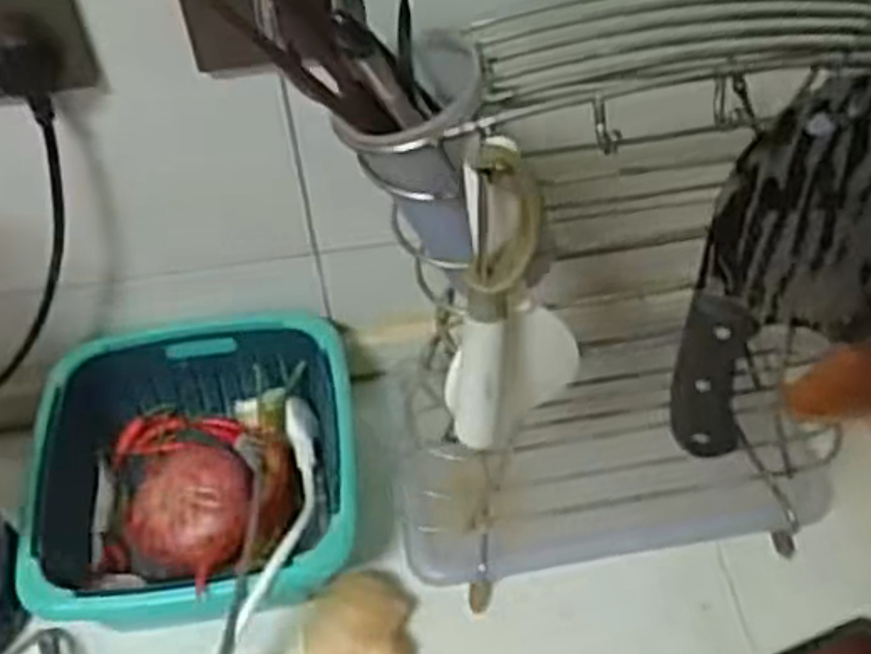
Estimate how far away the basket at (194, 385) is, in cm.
66.0
